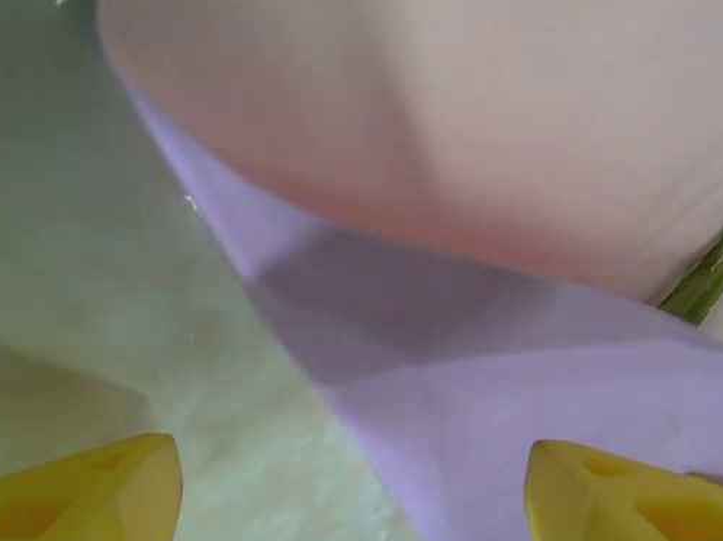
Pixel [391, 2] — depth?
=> 7.3 cm
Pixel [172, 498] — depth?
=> 9.1 cm
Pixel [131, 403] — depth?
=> 9.2 cm
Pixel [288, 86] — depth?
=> 7.2 cm
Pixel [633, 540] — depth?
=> 6.3 cm
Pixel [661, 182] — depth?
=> 15.8 cm
